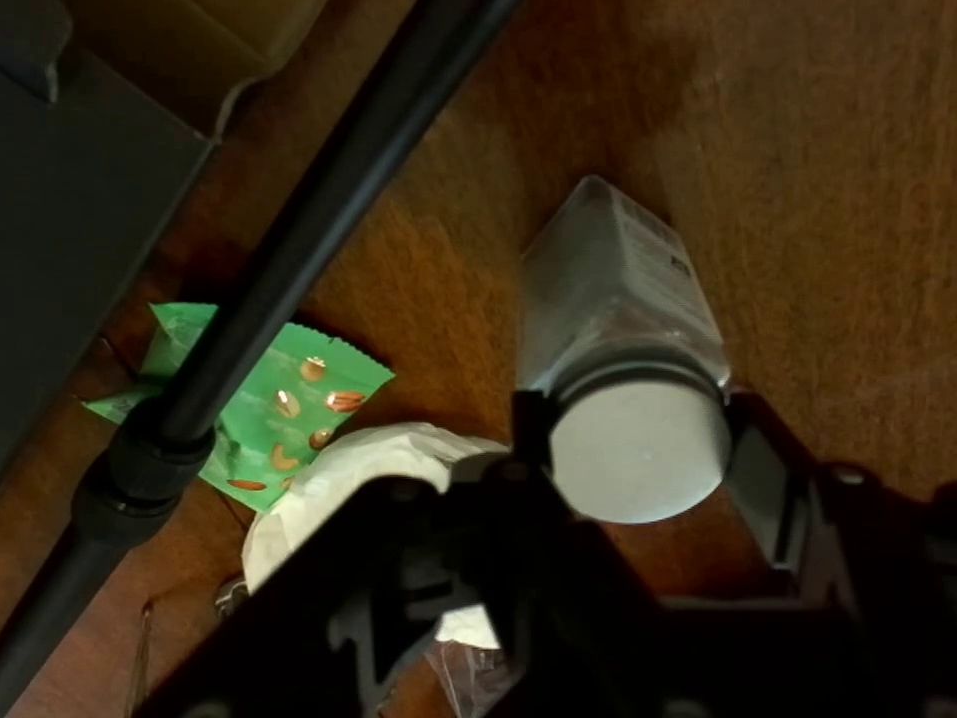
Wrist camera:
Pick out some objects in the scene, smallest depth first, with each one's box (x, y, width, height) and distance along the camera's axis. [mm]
green snack packet: [85, 303, 308, 208], 273 mm
crumpled white tissue: [242, 423, 264, 226], 278 mm

